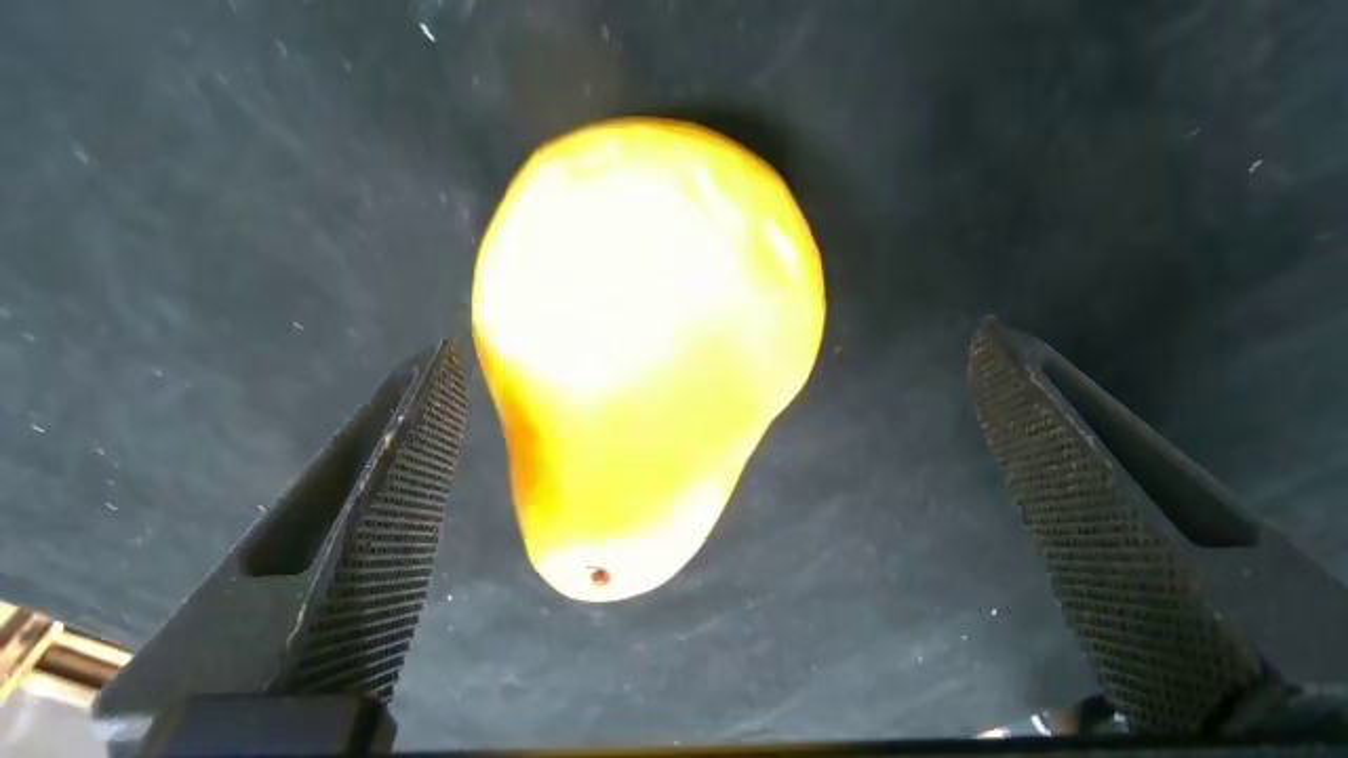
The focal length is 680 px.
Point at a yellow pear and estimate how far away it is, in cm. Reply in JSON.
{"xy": [647, 276], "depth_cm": 11.1}
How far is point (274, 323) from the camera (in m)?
0.176
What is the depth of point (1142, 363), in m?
0.174
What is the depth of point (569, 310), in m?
0.111
